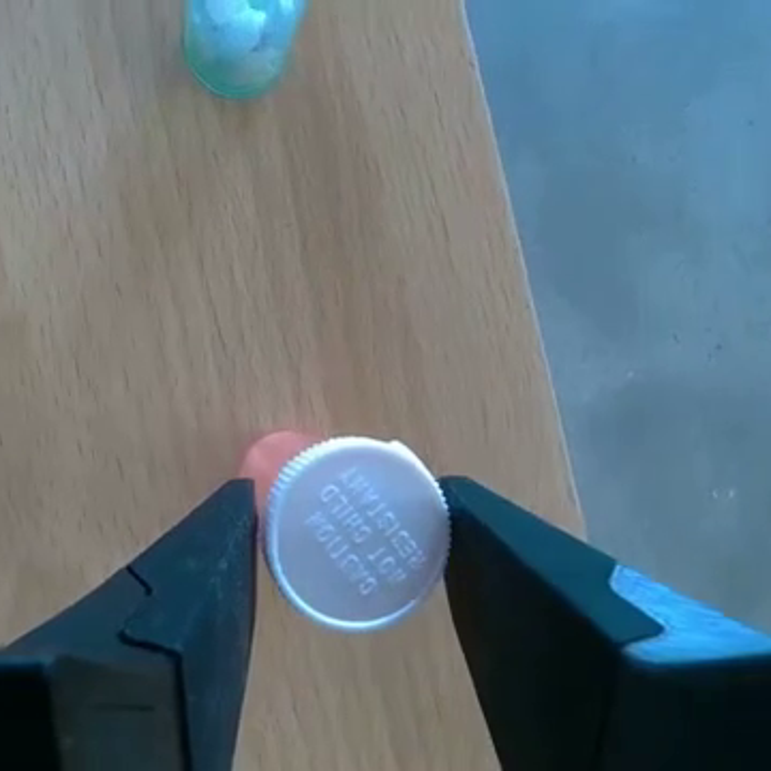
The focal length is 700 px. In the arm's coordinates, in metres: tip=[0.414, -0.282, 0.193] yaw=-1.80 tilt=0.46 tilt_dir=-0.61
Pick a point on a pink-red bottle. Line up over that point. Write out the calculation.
Pink-red bottle: at (348, 525)
Spot straight below the gripper: (360, 505)
Offset right in the picture ≈ -0.006 m
Offset up in the picture ≈ -0.001 m
Picture right, in the arm's axes = (cos(yaw), sin(yaw)) = (cos(-1.80), sin(-1.80)) = (-0.227, -0.974)
Picture up, in the arm's axes = (-sin(yaw), cos(yaw)) = (0.974, -0.227)
Move = offset right × picture right + offset up × picture up = -0.006 × (-0.227, -0.974) + (-0.001) × (0.974, -0.227) = (0.000, 0.006) m
Goal = tip + move = (0.414, -0.282) + (0.000, 0.006) = (0.414, -0.276) m
Distance to move = √(0.000² + 0.006²) = 0.006 m
Lined up before moving (within 0.02 m)? 0.006 < 0.02, so yes
